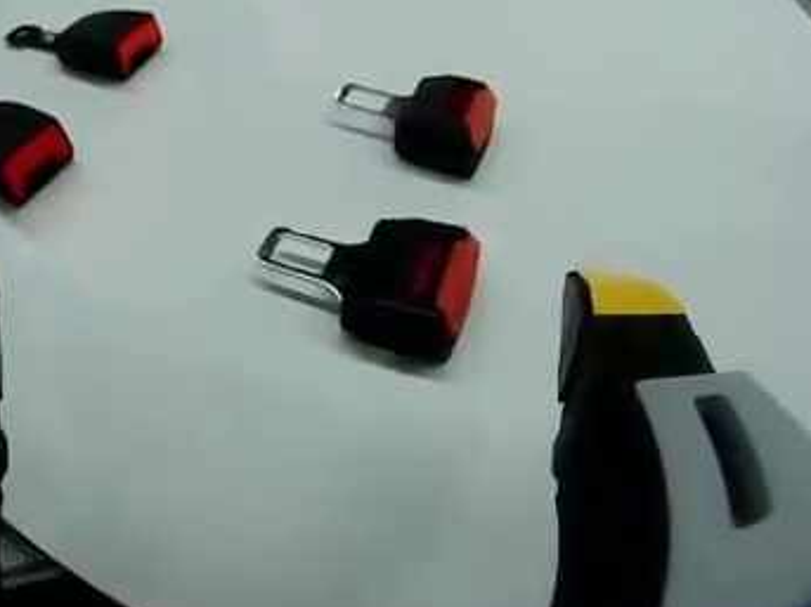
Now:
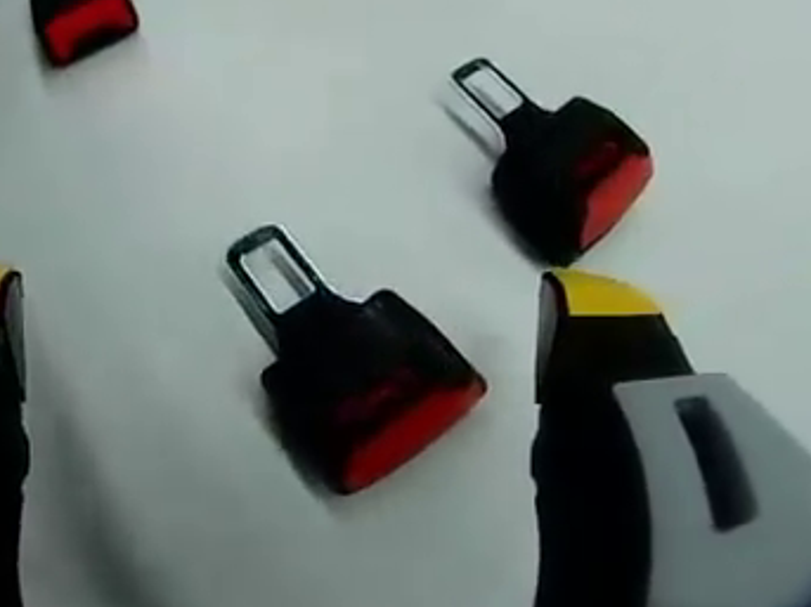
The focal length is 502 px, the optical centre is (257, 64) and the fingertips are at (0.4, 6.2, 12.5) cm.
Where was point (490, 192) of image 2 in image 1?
[398, 157]
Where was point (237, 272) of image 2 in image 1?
[275, 264]
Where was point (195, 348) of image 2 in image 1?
[272, 334]
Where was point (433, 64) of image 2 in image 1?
[312, 101]
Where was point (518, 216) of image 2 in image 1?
[425, 160]
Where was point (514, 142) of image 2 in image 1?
[399, 120]
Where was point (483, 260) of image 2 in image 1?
[419, 193]
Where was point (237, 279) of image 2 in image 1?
[278, 269]
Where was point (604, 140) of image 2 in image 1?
[455, 91]
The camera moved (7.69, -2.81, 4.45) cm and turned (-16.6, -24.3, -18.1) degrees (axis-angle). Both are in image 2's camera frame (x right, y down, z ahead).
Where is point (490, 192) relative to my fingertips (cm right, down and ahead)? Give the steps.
Match in image 1: (398, 157)
Lens distortion: too large to triangulate
Estimated depth ≈ 16.2 cm
Right of the camera ≈ 8.4 cm
Down from the camera ≈ 4.6 cm
From the fingertips = (right, down, depth) − fingertips = (8.4, 4.6, 16.2) − (0.4, 6.2, 12.5) = (8.0, -1.6, 3.7) cm
Between the fingers? no
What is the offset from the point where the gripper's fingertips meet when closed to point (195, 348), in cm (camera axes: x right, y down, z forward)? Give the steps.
Match in image 1: (272, 334)
Lens distortion: large, but it has little effect on this depth
With the camera's turn undone = (272, 334) rotated by (16.6, 24.3, 18.1) degrees = (421, 205)
Disparity in x = 421 − 195 = 226 px
Pixels from centre = 421 − 257 = 164 px
Depth = (focal length × move right − pixels from centre × move ahead) ÷ disparity = (502 × 7.69 − 164 × 4.45) ÷ 226 = (3860.38 − 729.8) ÷ 226 = 3130.58 ÷ 226 = 13.9 cm
Right of the camera ≈ -2.0 cm
Down from the camera ≈ 9.0 cm
From the fingertips = (right, down, depth) − fingertips = (-2.0, 9.0, 13.9) − (0.4, 6.2, 12.5) = (-2.4, 2.8, 1.4) cm
Between the fingers? no
